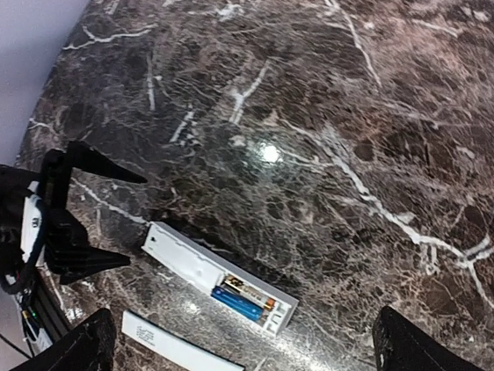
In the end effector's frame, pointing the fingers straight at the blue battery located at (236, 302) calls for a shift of 0.6 centimeters left and 9.4 centimeters down.
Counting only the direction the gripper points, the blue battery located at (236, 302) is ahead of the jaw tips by 9.3 centimeters.
